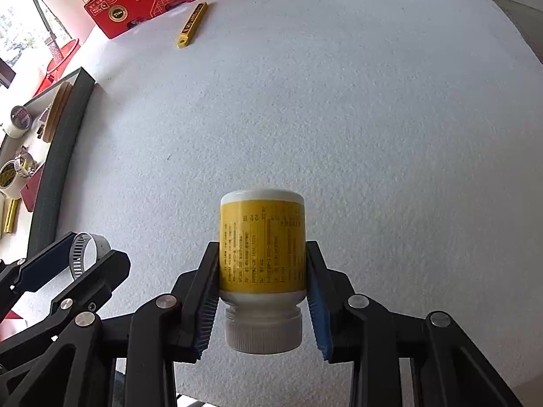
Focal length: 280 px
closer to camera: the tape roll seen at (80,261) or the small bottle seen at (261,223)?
the small bottle
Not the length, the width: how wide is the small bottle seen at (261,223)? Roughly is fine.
~3cm
